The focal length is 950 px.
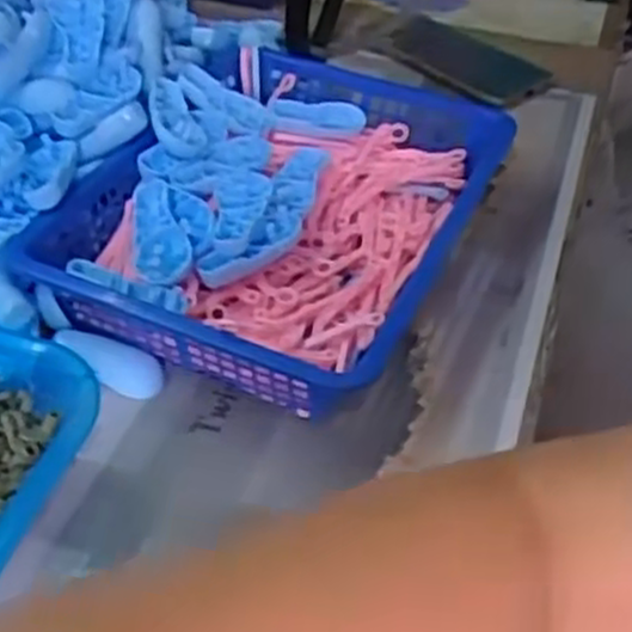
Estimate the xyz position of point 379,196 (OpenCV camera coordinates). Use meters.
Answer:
(0.041, -0.080, 0.638)

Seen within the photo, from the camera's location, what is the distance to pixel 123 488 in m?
0.462

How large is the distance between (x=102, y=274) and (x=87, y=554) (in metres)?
0.153

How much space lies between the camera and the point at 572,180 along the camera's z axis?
27.87 inches

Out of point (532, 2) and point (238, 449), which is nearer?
point (238, 449)

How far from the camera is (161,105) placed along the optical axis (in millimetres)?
593

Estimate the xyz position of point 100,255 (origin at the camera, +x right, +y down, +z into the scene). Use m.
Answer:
(-0.132, -0.037, 0.573)

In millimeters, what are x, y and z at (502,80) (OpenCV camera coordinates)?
(169, -216, 886)

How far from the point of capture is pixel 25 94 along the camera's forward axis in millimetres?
587

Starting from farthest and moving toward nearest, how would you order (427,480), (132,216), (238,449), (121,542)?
1. (132,216)
2. (238,449)
3. (121,542)
4. (427,480)

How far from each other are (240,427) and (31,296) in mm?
141

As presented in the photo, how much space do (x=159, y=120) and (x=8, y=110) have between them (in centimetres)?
9.4

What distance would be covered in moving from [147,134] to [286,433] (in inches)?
8.37

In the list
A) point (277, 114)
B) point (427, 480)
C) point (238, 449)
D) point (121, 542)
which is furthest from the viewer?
point (277, 114)

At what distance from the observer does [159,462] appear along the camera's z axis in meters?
0.480

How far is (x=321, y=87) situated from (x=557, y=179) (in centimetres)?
18.7

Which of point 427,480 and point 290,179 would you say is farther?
point 290,179

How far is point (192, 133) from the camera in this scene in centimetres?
59.1

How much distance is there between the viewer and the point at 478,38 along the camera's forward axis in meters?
0.890

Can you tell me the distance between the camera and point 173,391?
0.521 m

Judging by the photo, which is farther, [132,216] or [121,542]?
[132,216]

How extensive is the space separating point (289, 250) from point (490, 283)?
13.7cm

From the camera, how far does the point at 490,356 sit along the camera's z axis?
1.872ft
